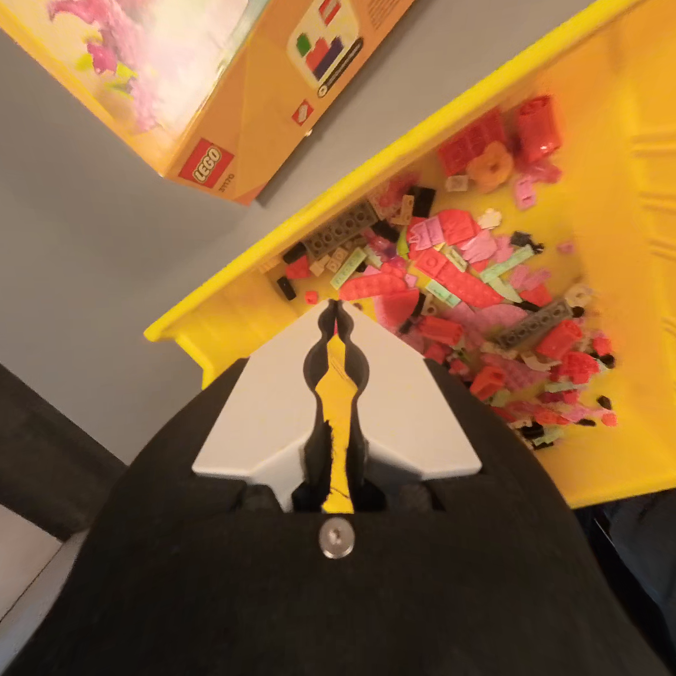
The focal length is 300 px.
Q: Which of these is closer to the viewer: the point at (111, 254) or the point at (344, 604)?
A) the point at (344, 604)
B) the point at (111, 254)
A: A) the point at (344, 604)
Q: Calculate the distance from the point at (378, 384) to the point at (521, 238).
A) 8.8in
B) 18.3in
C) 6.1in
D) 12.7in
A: C) 6.1in
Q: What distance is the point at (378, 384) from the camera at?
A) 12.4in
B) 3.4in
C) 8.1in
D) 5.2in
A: B) 3.4in
